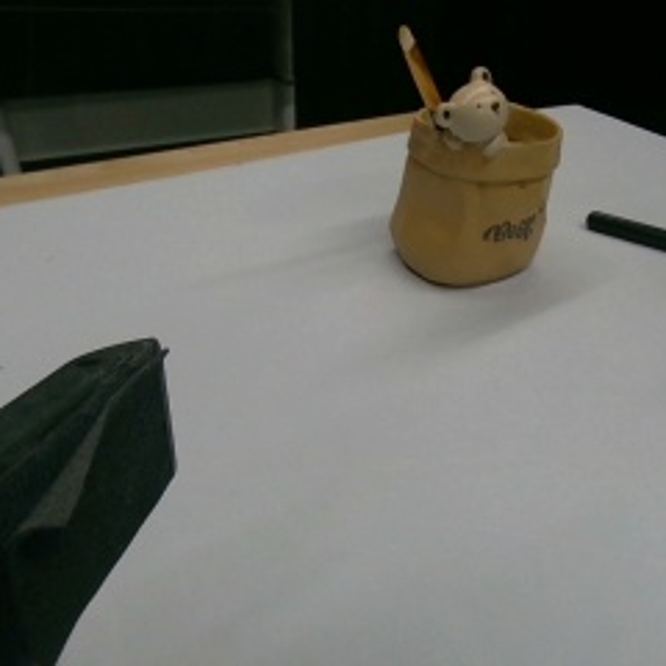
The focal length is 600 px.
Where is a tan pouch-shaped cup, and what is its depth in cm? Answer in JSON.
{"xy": [473, 198], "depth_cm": 29.2}
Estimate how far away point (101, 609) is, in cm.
16.7
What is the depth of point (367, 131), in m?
0.58
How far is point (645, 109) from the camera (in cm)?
127.7
